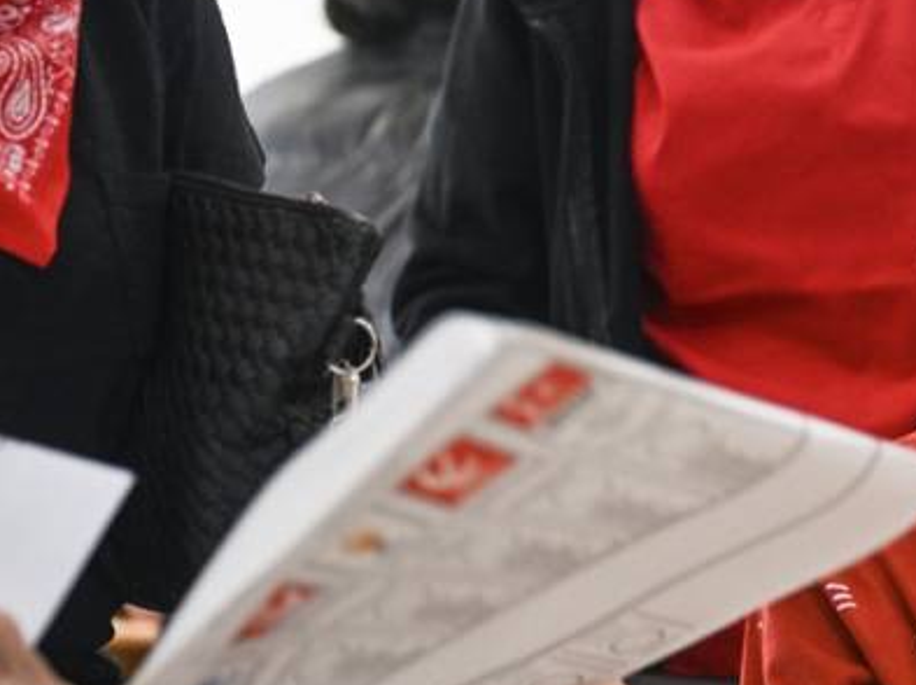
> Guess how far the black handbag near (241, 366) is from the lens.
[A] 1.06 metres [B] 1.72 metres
B
